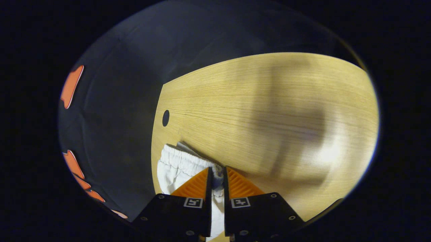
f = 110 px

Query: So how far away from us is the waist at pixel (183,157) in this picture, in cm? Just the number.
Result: 15.9
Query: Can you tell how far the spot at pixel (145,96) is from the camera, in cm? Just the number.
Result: 35.6
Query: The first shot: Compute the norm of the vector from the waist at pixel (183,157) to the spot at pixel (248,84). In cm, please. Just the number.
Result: 15.7
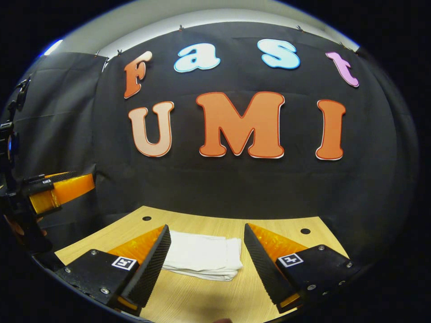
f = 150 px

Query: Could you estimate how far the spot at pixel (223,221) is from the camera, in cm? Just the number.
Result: 68.9
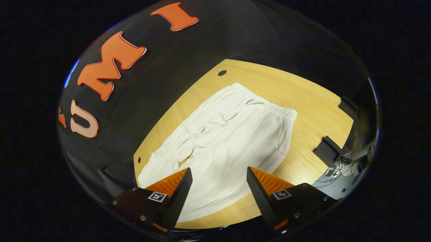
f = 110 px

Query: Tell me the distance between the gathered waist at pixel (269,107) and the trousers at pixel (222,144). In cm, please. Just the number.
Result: 18.1
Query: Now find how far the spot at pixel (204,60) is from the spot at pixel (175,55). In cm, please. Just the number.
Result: 18.2
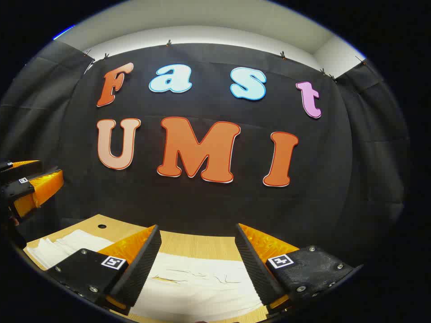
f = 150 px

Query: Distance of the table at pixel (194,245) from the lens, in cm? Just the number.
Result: 57.1
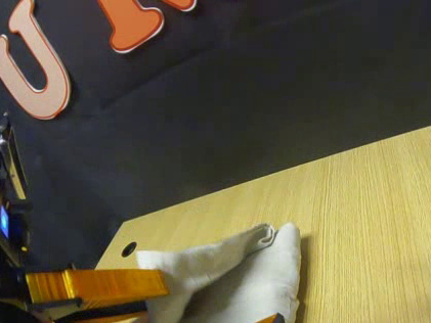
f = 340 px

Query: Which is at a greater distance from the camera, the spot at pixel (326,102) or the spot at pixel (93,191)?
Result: spot at pixel (93,191)
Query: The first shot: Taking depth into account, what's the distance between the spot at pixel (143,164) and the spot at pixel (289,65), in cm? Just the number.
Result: 56.9
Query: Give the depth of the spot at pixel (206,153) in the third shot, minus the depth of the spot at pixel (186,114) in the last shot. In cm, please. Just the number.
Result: -30.9
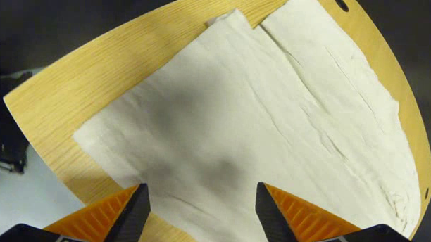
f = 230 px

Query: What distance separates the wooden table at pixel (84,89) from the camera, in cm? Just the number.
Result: 18.2
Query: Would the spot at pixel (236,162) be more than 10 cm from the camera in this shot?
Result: yes
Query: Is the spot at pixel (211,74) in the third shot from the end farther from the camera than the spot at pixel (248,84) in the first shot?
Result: yes
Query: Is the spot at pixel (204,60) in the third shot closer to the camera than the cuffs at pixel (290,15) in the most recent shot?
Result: no
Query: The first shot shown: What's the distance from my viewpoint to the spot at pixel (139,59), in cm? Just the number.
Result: 27.8
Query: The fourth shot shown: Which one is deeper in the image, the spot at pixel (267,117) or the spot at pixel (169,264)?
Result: spot at pixel (267,117)
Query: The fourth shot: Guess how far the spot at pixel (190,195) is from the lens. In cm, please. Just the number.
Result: 64.2
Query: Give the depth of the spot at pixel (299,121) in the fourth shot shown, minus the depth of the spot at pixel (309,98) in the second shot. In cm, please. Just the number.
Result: 19.1
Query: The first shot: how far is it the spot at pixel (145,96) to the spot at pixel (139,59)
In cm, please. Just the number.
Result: 18.7
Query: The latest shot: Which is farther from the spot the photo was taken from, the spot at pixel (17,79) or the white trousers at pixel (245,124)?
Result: spot at pixel (17,79)
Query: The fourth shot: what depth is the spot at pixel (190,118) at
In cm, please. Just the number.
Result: 59.0
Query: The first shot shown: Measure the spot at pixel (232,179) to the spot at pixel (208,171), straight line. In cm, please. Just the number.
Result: 3.4
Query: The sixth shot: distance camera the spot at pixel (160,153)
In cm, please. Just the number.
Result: 20.4
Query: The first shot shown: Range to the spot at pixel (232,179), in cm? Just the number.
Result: 9.8
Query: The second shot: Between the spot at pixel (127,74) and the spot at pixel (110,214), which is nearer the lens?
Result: spot at pixel (127,74)
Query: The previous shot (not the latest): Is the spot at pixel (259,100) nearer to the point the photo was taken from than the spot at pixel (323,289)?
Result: no
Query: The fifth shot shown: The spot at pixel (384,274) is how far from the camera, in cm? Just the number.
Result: 32.6
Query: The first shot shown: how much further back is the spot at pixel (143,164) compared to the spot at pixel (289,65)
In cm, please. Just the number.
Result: 26.5
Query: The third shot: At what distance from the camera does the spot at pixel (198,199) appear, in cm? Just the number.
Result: 23.9
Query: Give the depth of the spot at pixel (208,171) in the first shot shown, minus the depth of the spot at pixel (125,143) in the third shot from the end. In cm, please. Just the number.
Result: -45.0
